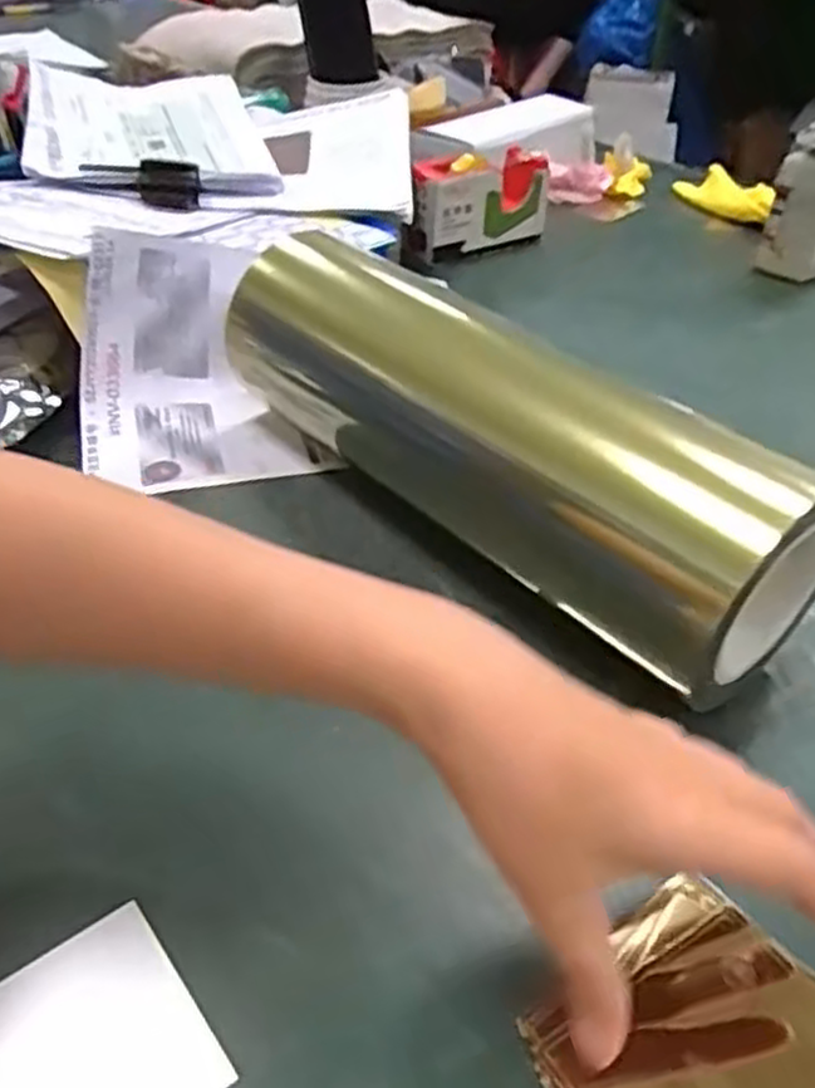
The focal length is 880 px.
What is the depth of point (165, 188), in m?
0.735
